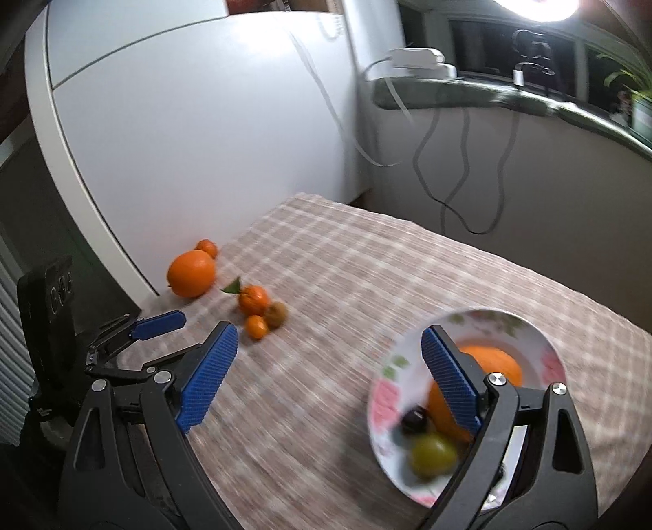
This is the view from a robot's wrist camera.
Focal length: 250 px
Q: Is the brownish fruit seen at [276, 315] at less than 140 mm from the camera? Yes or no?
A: no
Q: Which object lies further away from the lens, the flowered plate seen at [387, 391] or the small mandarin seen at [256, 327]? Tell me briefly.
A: The small mandarin, I'd say.
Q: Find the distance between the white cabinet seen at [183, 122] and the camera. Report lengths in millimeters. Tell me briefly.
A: I'd estimate 302 mm.
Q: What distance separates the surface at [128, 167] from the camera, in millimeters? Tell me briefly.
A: Looks like 263 mm.
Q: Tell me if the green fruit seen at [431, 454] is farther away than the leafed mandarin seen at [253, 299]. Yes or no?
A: no
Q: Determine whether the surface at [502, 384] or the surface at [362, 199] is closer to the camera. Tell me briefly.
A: That's the surface at [502, 384].
